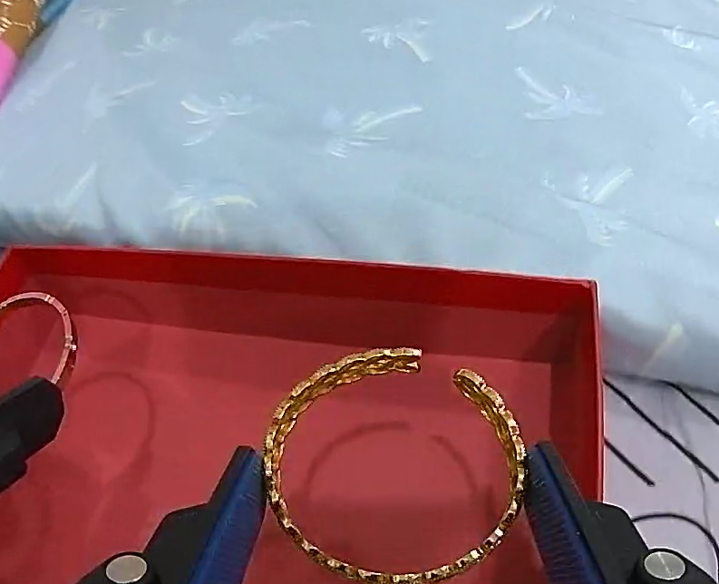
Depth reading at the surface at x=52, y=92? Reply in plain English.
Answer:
0.322 meters from the camera.
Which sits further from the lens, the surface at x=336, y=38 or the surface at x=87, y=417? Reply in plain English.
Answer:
The surface at x=336, y=38, by depth.
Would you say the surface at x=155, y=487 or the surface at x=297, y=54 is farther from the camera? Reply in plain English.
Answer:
the surface at x=297, y=54
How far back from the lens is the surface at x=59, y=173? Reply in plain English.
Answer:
Its depth is about 0.260 meters.
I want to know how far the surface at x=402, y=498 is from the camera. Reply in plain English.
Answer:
It's 0.176 meters away.
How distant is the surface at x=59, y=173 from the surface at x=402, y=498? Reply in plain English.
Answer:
Roughly 0.231 meters in a straight line.
